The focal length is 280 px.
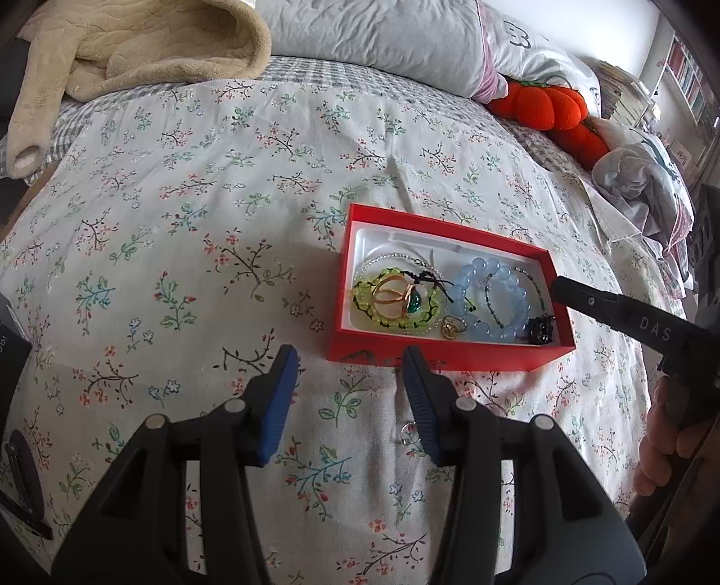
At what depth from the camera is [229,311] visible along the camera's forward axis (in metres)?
0.177

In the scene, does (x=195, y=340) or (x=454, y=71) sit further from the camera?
(x=454, y=71)

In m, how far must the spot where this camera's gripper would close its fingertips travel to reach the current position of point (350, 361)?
0.049

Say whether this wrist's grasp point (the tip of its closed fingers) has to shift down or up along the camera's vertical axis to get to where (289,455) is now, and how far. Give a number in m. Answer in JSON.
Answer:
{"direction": "down", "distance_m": 0.069}

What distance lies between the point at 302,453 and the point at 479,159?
0.427m

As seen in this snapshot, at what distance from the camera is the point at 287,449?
143 mm

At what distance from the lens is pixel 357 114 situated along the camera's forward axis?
330 mm

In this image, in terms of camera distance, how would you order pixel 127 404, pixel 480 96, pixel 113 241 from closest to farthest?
pixel 127 404, pixel 113 241, pixel 480 96

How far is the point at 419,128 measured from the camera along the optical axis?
0.344m

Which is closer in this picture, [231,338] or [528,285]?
[231,338]

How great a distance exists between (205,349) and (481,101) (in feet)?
2.707

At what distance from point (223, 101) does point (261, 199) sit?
201 millimetres

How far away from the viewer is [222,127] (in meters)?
0.305

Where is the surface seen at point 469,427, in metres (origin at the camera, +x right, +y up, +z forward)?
(0.034, -0.040, 0.064)

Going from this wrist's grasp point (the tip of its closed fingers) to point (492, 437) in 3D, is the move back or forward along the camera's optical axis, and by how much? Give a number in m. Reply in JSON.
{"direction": "back", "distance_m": 0.072}

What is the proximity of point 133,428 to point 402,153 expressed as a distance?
0.407 metres

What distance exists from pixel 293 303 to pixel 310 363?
0.142 feet

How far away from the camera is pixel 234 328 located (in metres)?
0.171

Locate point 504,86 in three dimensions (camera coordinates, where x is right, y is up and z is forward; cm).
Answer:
(42.1, 52.8, 51.2)

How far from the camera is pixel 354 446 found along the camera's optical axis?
0.498 feet

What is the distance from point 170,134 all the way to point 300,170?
21.7 centimetres

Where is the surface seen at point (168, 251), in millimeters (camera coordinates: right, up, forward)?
(-146, 26, 190)

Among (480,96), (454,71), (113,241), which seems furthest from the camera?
(480,96)

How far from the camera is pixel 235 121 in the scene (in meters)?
0.306

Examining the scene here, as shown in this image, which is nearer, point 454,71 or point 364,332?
point 364,332

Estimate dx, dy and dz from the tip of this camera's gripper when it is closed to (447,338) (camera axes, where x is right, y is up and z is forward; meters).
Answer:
(0.062, 0.001, 0.030)

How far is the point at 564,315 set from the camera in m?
0.165
